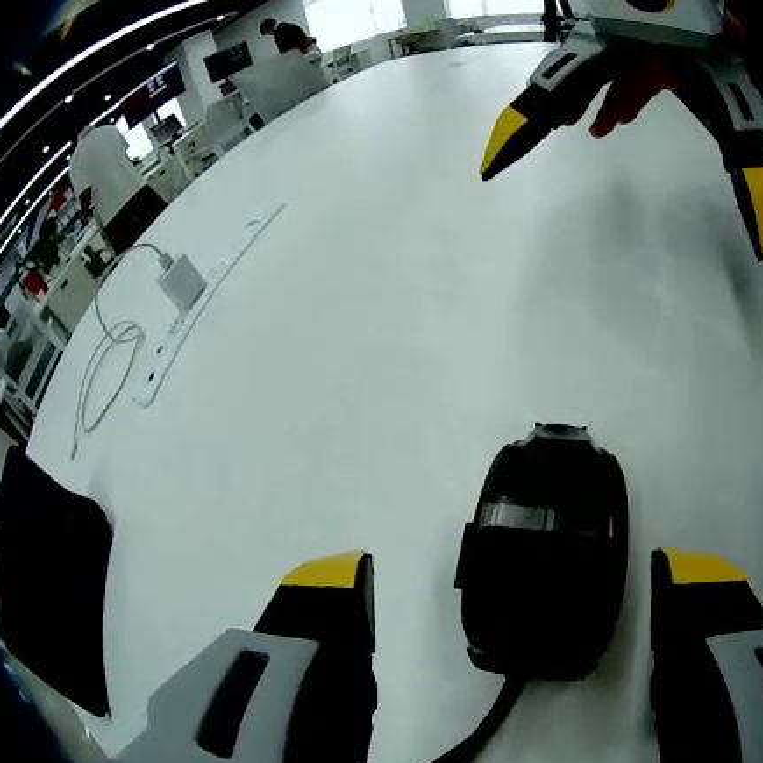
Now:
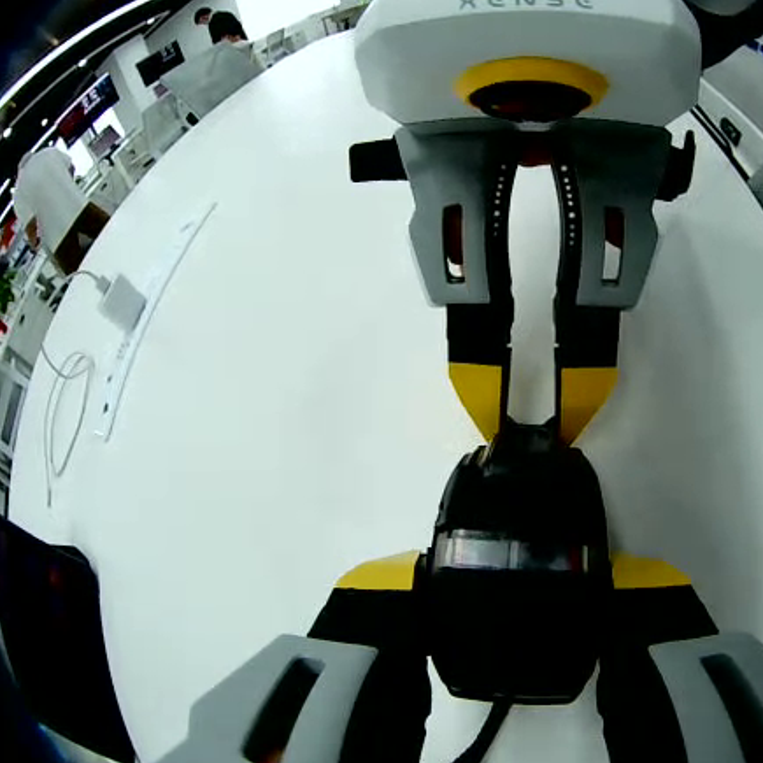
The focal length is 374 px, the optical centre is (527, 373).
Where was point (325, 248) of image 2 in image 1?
[388, 257]
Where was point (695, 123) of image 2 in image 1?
hidden
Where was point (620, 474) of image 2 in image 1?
[643, 490]
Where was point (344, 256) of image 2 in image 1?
[406, 267]
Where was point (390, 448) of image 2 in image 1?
[433, 443]
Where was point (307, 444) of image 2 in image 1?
[353, 431]
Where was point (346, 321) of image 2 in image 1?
[403, 326]
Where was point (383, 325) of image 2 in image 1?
[438, 333]
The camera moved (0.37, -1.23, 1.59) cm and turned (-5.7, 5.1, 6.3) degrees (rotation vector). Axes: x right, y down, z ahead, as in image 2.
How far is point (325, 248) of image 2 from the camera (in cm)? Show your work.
Same point in image 1: (388, 257)
Lens distortion: too large to triangulate
Estimated depth ≈ 23.4 cm
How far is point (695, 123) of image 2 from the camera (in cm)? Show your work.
Same point in image 1: hidden, so can't triangulate
Estimated depth ≈ 32.6 cm
